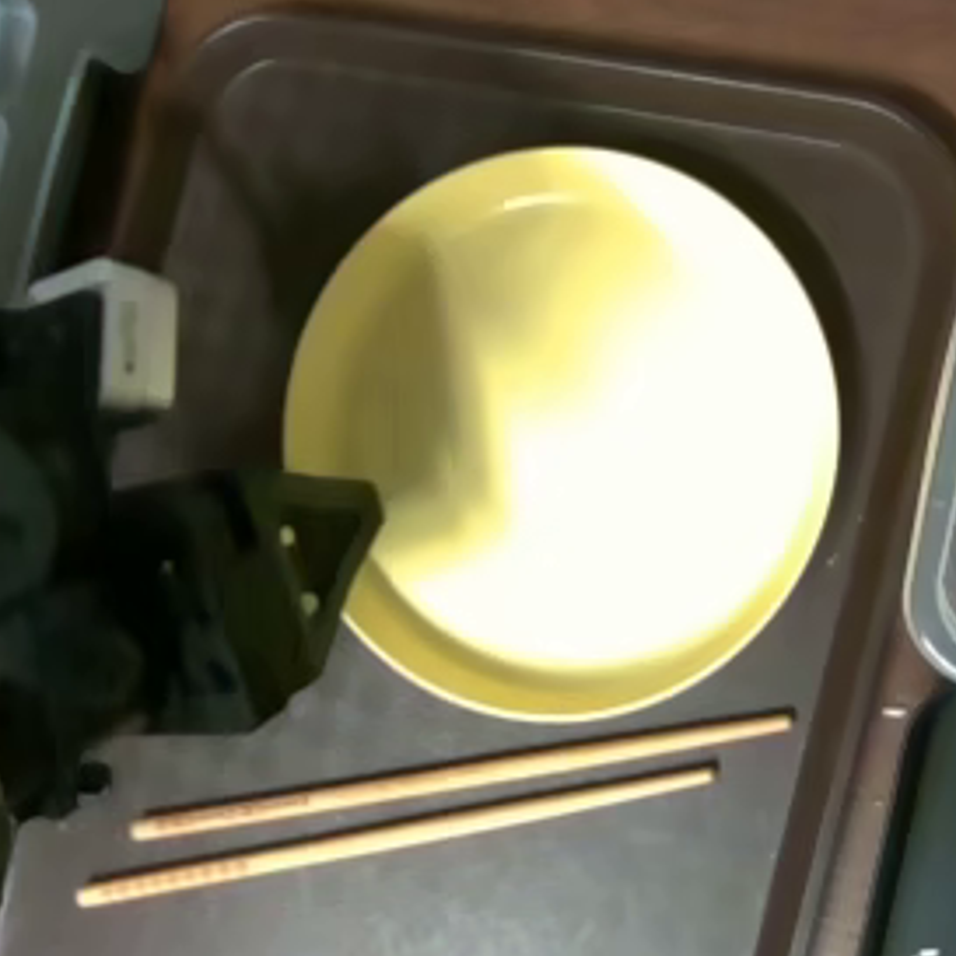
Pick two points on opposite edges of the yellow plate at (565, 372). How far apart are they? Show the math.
Real size ≈ 19.0 cm
Edge pixels: (467, 170), (668, 693)
Apparent size = √((668 - 467)² + (693 - 170)²) = 560 px
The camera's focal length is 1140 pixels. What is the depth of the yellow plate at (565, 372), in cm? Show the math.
Depth = focal length × real size / apparent size = 1140 × 19.0 / 560 = 38.7 cm
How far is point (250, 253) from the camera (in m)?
0.428
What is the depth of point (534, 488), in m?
0.388
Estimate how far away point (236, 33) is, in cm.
43.7
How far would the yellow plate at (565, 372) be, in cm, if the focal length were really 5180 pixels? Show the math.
Depth = focal length × real size / apparent size = 5180 × 19.0 / 560 = 175.8 cm
